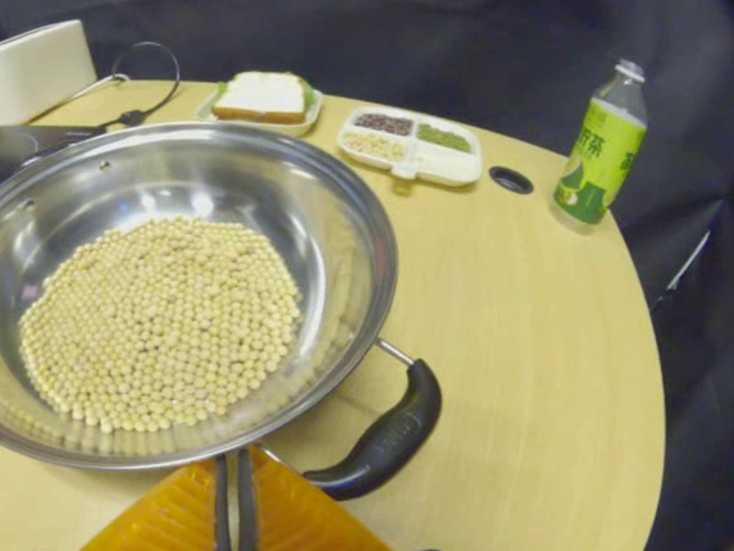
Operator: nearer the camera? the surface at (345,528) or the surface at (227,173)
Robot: The surface at (345,528) is closer to the camera.
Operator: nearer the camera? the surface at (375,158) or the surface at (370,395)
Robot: The surface at (370,395) is closer to the camera.
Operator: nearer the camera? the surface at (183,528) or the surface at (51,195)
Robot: The surface at (183,528) is closer to the camera.
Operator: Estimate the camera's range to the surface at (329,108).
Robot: About 538 millimeters.
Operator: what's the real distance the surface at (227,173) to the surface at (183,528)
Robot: Close to 258 millimeters.
